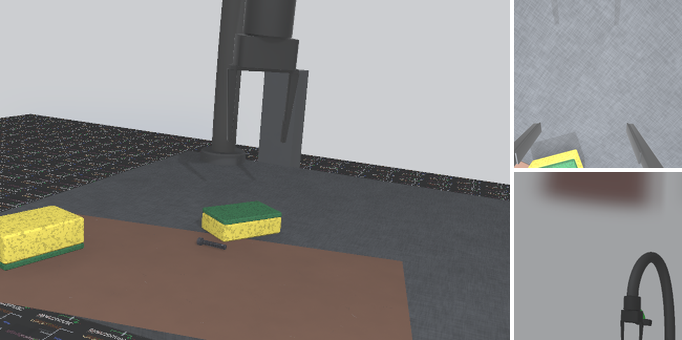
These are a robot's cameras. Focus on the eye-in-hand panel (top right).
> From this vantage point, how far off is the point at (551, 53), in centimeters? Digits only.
18.3
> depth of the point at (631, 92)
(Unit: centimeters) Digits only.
19.7
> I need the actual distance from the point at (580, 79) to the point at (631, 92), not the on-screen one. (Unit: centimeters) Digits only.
8.8
